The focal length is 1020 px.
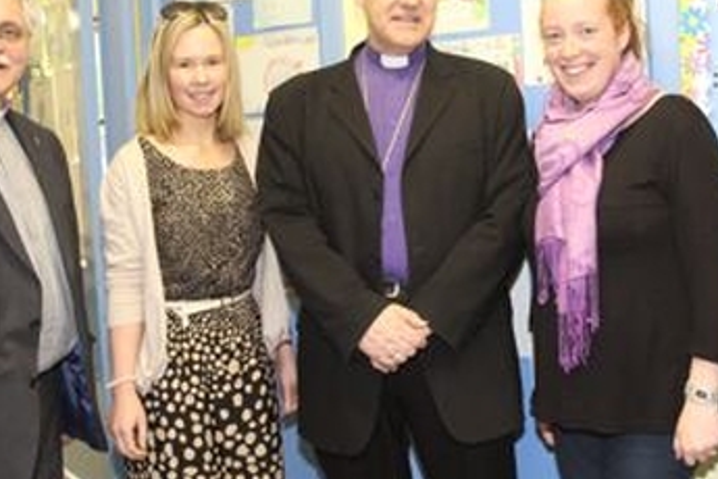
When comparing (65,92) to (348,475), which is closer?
(348,475)

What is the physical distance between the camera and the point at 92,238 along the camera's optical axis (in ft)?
10.5

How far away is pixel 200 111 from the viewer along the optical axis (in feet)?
6.99

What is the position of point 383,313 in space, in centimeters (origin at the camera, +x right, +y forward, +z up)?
(5, 187, -13)

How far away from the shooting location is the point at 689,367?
167cm

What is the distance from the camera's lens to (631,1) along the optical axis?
1.75 metres

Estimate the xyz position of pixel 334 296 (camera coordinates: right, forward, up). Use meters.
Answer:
(-0.04, 1.90, -0.11)

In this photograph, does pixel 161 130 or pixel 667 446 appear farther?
pixel 161 130

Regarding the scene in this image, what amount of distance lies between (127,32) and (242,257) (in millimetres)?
1161

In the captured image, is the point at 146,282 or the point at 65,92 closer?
the point at 146,282

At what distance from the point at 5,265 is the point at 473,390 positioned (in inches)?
34.6

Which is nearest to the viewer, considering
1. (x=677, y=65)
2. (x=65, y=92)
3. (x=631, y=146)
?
(x=631, y=146)

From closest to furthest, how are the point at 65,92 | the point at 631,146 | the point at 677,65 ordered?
the point at 631,146 → the point at 677,65 → the point at 65,92

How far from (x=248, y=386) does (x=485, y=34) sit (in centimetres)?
95

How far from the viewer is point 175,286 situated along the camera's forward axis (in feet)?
6.95

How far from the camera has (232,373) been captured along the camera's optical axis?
214 cm

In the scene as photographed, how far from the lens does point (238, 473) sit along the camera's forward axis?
2164 millimetres

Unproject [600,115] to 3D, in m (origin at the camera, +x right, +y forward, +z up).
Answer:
(0.42, 1.72, 0.21)

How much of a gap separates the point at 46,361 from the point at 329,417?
55 cm

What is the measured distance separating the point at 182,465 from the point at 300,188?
613 millimetres

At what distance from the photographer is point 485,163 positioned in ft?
6.32

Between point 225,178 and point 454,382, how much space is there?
25.5 inches

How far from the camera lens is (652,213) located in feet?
5.46
